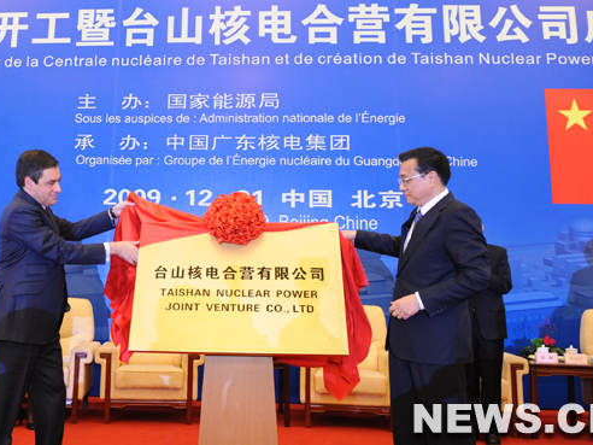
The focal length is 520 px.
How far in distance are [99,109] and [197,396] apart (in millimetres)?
2846

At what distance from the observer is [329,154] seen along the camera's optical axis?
4.94 meters

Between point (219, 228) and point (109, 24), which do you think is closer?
point (219, 228)

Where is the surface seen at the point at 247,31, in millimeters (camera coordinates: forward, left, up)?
(5092, 478, 1858)

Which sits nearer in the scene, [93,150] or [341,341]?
[341,341]

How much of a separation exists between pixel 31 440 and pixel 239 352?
2229 millimetres

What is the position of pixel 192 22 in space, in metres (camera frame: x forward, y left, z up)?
(5.09, 1.02, 1.96)

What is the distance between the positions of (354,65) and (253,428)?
12.3 ft

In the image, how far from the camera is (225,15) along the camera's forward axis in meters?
5.09

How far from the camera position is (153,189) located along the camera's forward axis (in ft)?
16.0

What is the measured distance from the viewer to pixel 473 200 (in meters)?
4.99

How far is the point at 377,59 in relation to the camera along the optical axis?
5.09 metres

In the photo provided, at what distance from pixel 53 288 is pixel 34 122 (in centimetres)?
302

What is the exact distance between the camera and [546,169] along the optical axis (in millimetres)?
5040

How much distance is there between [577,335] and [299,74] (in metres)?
3.54

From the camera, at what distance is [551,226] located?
16.4 feet

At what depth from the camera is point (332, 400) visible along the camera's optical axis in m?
4.17

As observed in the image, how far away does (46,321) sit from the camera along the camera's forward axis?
2551 mm

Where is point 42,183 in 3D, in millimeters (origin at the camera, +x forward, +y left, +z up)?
(2655, 1317, 200)

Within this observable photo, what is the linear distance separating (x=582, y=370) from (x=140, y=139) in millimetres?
4257

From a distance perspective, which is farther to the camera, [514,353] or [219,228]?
[514,353]
